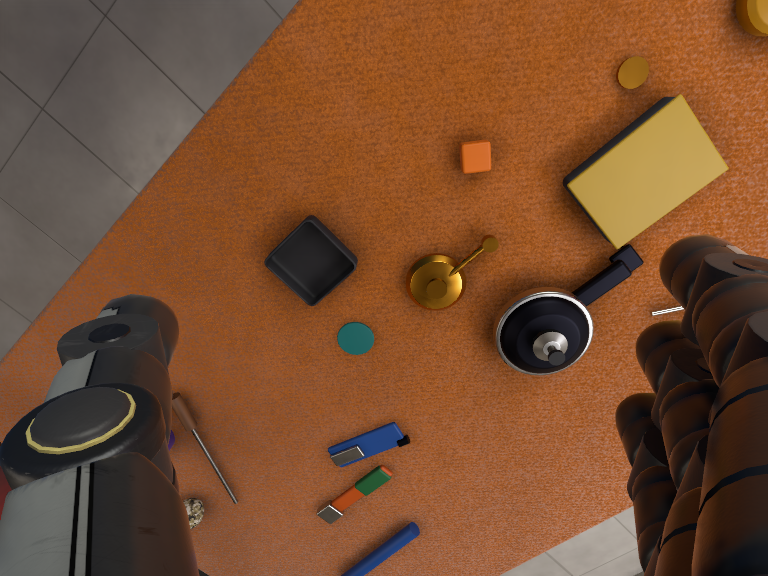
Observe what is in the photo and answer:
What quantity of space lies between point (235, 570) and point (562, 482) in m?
0.714

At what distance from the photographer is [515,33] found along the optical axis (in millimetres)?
547

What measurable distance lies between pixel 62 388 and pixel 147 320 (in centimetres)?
3.4

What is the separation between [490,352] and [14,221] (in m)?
1.583

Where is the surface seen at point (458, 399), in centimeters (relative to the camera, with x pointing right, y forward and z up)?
(12.7, 77.0, -19.0)

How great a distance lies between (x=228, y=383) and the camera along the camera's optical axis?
0.776 metres

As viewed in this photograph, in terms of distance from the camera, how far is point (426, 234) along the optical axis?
0.654 metres

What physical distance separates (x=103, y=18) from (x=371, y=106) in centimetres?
108.4

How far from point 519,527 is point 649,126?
752mm

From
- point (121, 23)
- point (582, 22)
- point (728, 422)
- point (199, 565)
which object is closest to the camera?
point (728, 422)

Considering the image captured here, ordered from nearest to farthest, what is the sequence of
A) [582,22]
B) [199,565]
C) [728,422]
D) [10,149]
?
[728,422] → [582,22] → [199,565] → [10,149]

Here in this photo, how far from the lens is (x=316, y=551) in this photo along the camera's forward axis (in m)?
0.942

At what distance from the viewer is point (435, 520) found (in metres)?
0.890

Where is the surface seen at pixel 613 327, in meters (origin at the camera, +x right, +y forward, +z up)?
(0.357, 0.702, -0.062)

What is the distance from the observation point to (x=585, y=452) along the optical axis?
0.805 meters

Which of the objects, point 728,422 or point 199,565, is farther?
point 199,565

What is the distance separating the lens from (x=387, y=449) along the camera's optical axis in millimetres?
809

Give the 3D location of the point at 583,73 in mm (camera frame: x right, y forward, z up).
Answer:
(248, 561, 267)

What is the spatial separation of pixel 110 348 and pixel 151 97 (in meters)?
1.424

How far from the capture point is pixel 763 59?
0.547 meters

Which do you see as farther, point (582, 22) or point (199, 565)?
point (199, 565)

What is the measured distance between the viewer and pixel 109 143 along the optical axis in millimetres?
1346

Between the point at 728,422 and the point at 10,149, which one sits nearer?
the point at 728,422
